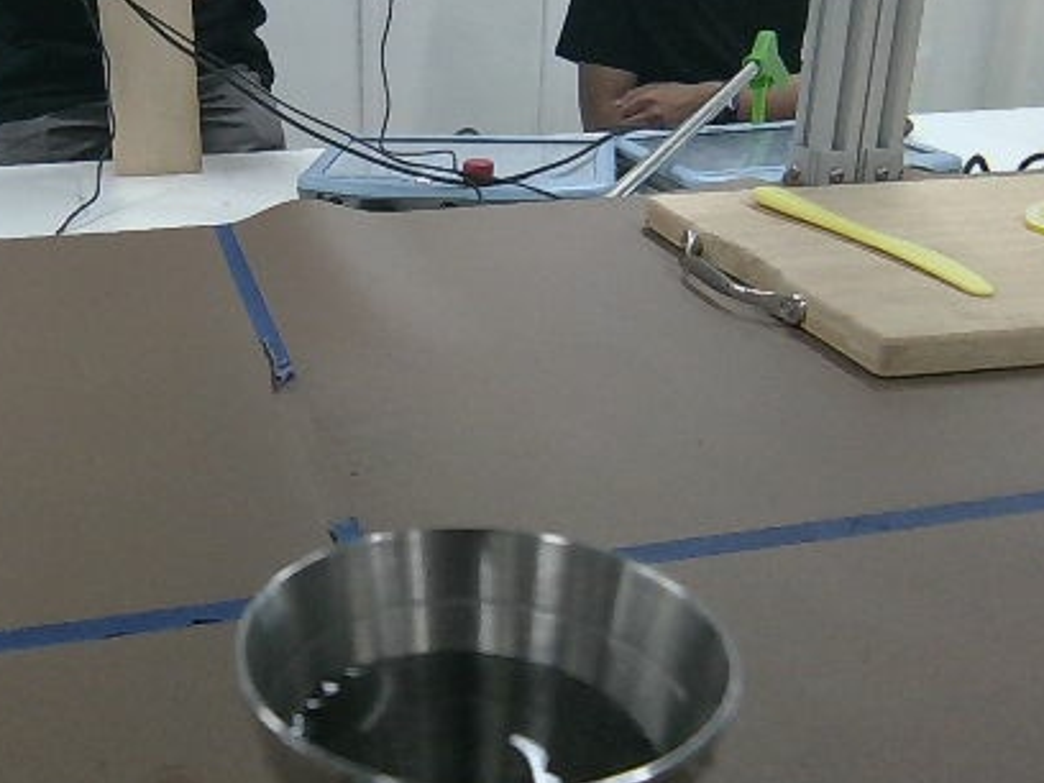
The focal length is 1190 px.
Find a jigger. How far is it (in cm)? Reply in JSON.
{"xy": [492, 710], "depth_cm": 16.2}
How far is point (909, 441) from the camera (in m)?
0.423
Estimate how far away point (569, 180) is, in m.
1.096
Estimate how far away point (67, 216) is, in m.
1.121
